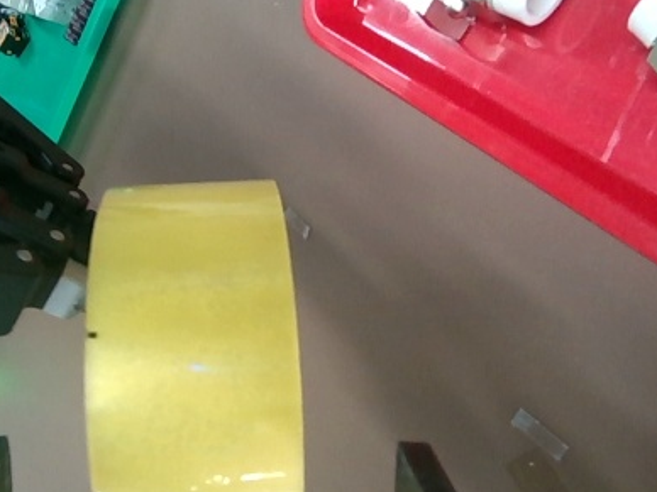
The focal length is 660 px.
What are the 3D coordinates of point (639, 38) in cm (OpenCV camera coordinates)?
(14.5, -9.9, 32.1)

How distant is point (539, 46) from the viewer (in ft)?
1.247

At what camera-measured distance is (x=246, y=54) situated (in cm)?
52.1

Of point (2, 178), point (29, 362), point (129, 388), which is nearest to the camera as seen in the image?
point (129, 388)

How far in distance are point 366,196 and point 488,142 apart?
101mm

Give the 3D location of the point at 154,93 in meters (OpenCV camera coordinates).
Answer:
(-0.161, -0.141, 0.588)

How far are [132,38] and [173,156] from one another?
142mm

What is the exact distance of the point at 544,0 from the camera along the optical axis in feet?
1.185

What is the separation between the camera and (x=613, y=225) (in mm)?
329

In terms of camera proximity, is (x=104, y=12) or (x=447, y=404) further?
(x=104, y=12)

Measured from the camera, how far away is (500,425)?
1.275 ft

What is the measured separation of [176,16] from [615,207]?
0.413 m

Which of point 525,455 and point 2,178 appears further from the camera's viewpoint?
point 525,455

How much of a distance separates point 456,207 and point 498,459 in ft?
0.483

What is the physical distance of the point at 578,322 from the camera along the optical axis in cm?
36.5

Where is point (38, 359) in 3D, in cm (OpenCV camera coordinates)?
(-32.0, 12.5, 69.4)

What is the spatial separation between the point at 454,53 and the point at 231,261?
294 millimetres

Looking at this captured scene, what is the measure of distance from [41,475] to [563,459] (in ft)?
1.806

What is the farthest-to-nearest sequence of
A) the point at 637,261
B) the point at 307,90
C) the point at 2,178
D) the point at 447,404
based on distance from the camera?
the point at 307,90, the point at 447,404, the point at 637,261, the point at 2,178

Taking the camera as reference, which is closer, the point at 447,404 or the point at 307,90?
the point at 447,404

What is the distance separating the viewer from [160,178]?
1.906 ft

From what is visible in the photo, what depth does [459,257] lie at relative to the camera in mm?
407

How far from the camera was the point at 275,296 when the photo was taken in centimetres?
16.0
